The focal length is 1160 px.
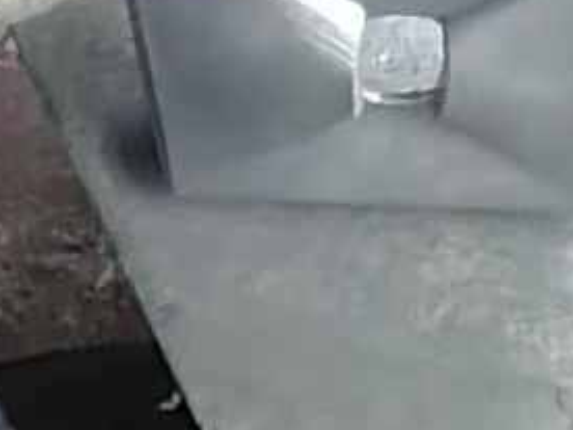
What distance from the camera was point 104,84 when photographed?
14.15 inches

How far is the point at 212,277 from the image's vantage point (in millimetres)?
345

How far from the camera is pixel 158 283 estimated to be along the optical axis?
1.125 feet

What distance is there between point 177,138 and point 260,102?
0.031 metres

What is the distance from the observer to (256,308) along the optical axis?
0.343m

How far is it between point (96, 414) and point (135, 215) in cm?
16.6

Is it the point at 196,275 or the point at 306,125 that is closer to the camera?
the point at 306,125

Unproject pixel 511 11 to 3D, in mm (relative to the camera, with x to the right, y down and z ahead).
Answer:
(51, -46, 260)

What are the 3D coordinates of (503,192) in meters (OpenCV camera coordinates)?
(0.060, -0.006, 0.321)

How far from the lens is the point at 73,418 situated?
486mm

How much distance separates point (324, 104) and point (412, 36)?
8.2 cm

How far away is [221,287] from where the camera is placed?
0.344 metres

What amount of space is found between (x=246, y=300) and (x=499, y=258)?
75 mm

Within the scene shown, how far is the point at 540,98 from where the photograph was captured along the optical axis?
28.1 cm

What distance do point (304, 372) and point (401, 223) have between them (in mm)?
52

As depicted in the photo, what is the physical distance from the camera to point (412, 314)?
33.9 centimetres

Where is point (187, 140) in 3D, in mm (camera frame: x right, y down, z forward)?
(-27, -20, 316)

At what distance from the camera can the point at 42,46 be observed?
361 mm

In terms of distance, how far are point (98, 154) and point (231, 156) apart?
0.169 ft

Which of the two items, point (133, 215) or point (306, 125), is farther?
point (133, 215)
